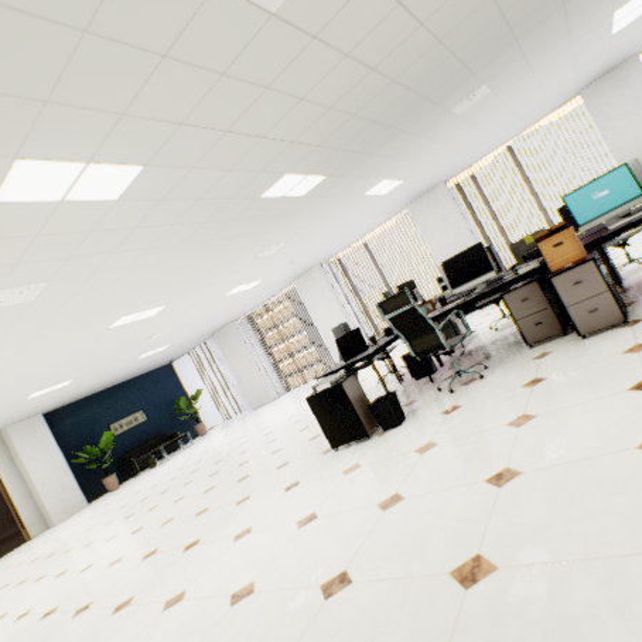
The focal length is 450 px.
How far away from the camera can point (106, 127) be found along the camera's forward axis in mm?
2951

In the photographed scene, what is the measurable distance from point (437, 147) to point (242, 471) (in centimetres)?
598

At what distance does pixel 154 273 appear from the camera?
623 cm

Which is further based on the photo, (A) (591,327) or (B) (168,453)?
(B) (168,453)

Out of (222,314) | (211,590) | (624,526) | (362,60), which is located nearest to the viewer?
(624,526)

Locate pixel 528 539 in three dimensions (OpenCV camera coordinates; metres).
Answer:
(0.86, 0.91, 1.88)

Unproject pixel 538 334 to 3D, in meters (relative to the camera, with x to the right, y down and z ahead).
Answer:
(2.23, 0.15, 4.73)

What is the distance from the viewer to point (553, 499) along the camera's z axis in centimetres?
205

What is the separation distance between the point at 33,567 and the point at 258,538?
20.6 ft

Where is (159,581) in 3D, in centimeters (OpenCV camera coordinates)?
(-132, 214, 360)

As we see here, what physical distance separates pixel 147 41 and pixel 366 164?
4.41 m

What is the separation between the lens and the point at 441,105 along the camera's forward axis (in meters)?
5.82

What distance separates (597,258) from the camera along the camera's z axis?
4.18 metres

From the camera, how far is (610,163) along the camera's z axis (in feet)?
32.4

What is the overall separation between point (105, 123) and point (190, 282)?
15.8ft

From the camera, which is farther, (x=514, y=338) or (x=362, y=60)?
(x=514, y=338)

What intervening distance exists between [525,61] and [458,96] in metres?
0.95

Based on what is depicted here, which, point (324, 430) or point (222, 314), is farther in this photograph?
point (222, 314)

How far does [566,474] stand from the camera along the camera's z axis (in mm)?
2204

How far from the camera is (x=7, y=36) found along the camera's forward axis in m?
2.04

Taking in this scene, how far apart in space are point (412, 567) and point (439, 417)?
2.13 metres

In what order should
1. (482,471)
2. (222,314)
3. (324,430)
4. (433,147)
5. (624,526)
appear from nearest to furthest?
(624,526) → (482,471) → (324,430) → (433,147) → (222,314)

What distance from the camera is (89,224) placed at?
401cm
